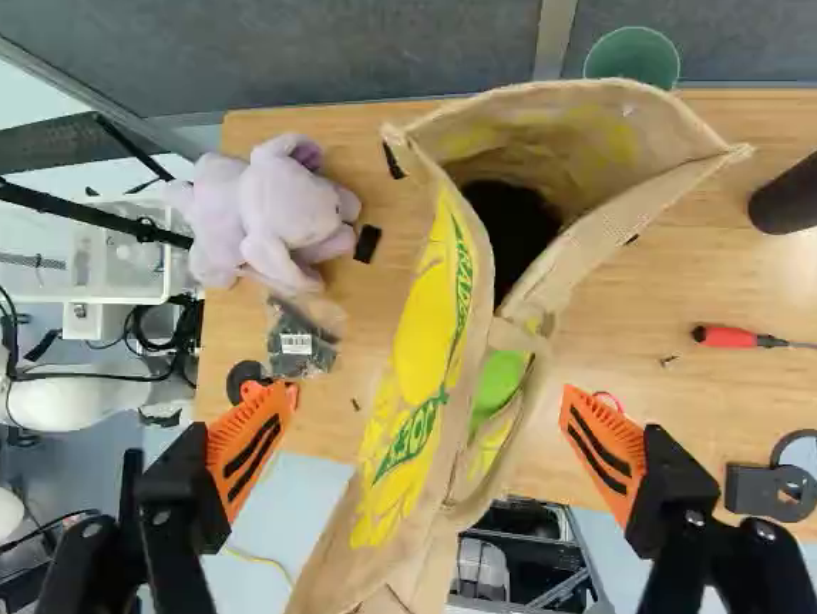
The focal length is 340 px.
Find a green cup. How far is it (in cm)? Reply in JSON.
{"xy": [632, 59], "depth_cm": 39.1}
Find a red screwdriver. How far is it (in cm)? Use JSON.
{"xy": [730, 336], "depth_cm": 43.6}
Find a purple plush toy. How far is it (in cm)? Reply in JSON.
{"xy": [271, 210], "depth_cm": 42.7}
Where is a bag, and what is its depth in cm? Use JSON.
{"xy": [417, 376], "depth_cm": 40.0}
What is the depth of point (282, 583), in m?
1.366
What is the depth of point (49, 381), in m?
0.573
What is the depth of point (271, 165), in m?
0.426
